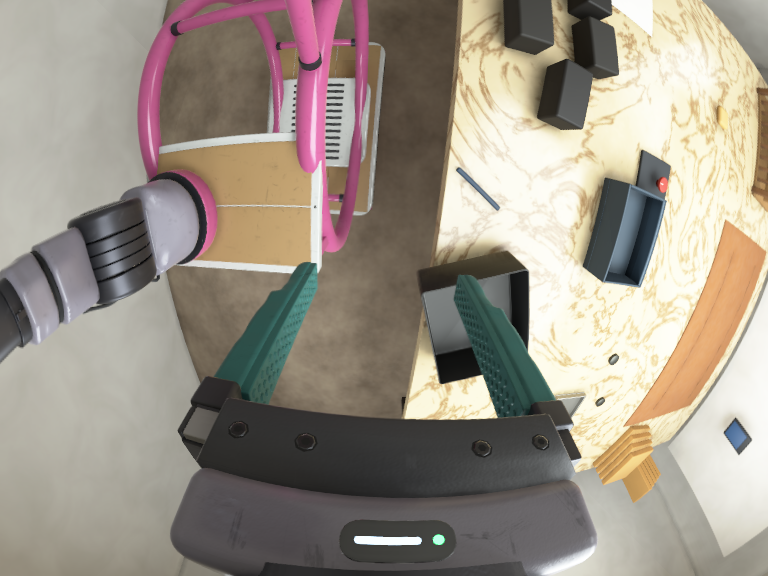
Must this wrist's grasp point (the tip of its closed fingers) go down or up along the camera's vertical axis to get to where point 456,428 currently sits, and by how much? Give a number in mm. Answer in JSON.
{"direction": "down", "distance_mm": 35}

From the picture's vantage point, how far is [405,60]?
1099 millimetres

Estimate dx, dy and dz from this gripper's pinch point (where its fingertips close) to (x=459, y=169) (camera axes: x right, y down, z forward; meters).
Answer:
(0.188, -0.294, 0.507)

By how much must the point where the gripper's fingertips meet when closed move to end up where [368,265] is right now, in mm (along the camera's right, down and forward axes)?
(-86, -119, 1415)

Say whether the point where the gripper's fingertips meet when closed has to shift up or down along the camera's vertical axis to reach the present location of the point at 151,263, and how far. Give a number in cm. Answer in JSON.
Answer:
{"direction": "up", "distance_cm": 3.2}

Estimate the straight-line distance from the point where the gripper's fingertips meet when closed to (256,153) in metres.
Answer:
0.393

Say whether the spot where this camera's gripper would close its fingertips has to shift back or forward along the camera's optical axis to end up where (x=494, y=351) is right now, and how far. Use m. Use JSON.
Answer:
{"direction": "back", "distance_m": 0.063}

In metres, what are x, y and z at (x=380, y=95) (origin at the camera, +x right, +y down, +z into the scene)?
(-0.015, -0.802, 1.034)

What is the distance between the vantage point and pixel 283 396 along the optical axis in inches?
81.61

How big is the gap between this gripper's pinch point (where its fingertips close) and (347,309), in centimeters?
156.1

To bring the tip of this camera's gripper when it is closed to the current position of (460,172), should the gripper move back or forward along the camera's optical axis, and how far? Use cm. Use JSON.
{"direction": "forward", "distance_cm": 51.0}

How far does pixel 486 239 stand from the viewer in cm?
76.8

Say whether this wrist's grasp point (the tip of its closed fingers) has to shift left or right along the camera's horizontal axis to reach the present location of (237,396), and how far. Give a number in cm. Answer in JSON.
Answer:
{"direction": "left", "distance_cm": 4.3}

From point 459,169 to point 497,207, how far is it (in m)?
0.146

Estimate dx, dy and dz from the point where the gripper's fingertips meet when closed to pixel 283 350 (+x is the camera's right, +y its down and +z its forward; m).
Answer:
(-0.040, 0.028, -0.062)

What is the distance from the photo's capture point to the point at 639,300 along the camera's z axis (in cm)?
85.3

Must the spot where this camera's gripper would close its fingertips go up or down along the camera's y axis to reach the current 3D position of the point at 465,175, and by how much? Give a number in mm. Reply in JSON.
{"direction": "up", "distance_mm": 281}

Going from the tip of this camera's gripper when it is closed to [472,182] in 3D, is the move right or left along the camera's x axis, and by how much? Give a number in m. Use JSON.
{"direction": "right", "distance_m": 0.224}
